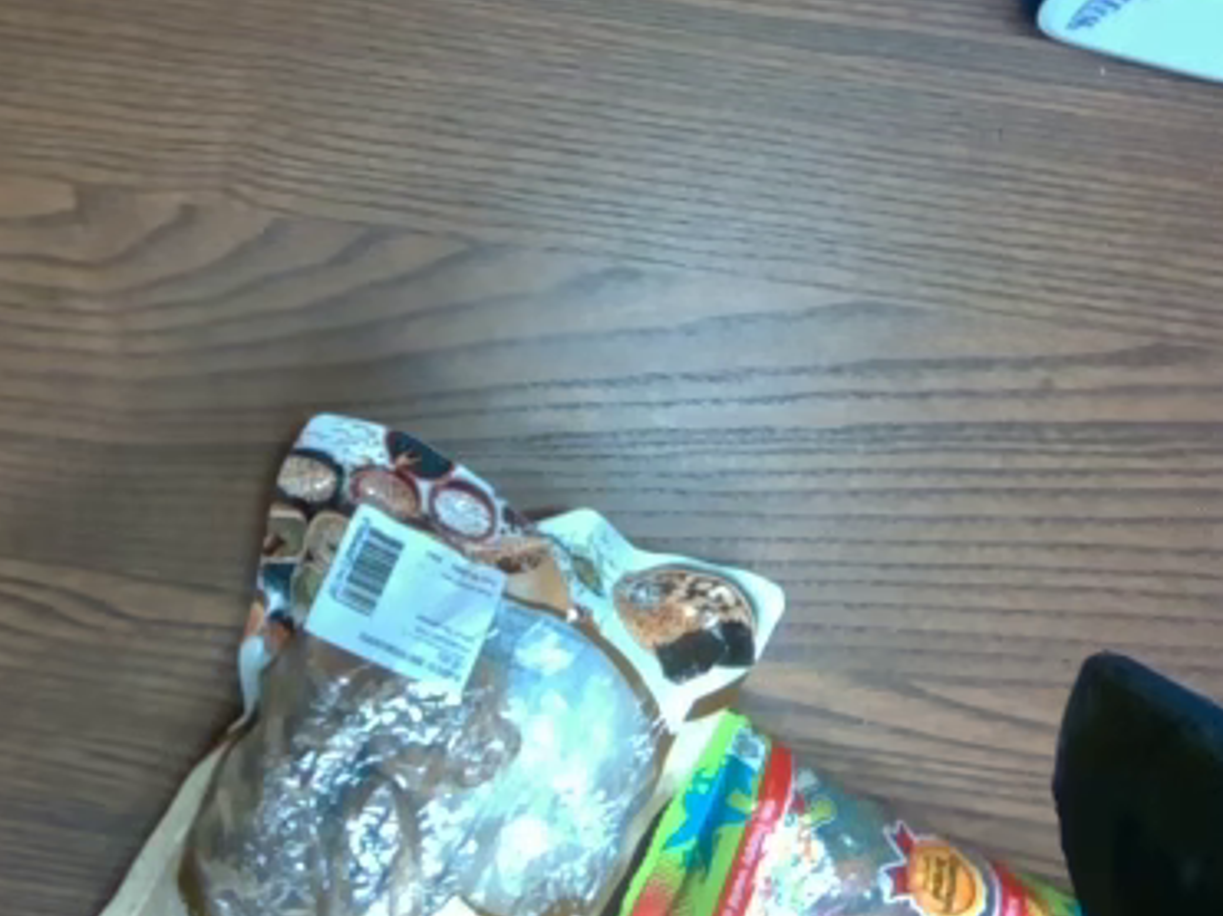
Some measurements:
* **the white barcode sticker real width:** 4.7 centimetres.
